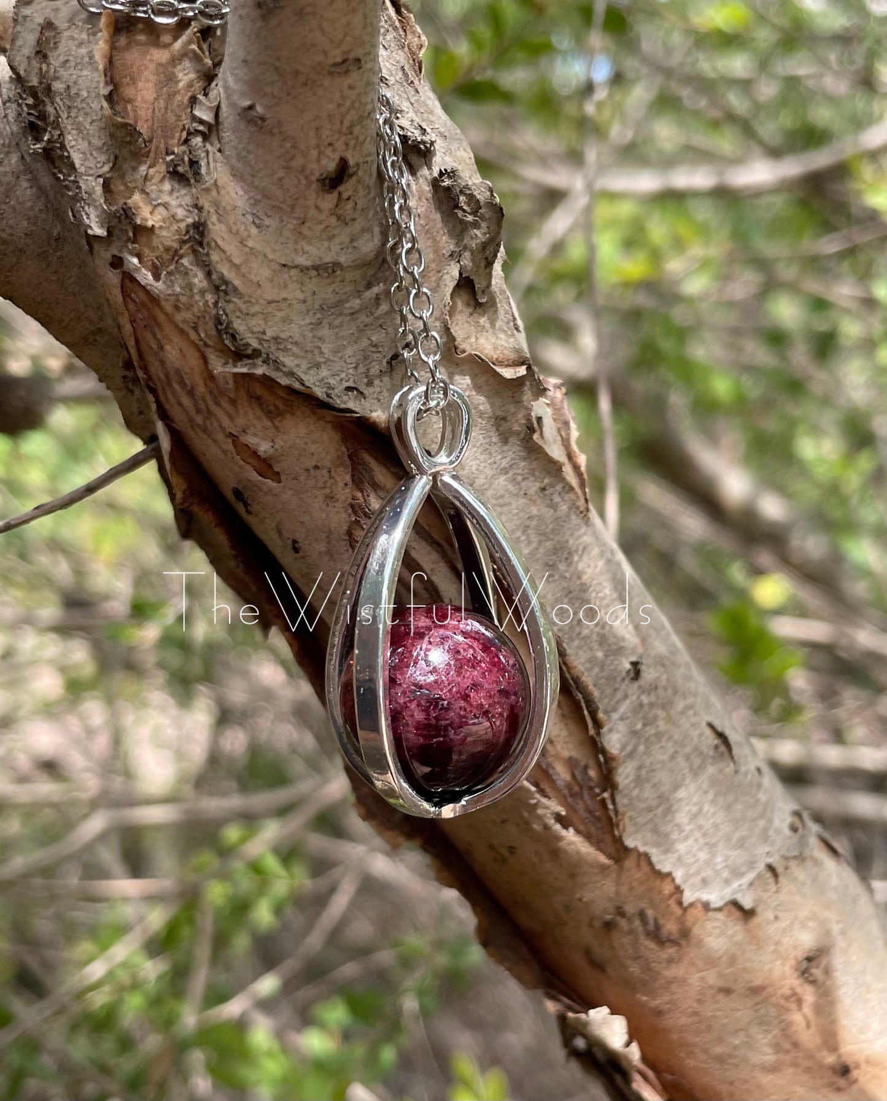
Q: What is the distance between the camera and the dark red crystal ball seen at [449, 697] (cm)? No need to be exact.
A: 12 cm
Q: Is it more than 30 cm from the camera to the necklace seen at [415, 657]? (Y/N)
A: N
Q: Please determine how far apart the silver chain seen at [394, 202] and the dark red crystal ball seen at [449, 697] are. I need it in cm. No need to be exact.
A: 4 cm
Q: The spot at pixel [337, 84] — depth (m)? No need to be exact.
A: 0.10 m
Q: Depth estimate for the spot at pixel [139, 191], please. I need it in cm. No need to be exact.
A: 11 cm
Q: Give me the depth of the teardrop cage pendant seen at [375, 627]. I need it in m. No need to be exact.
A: 0.12 m
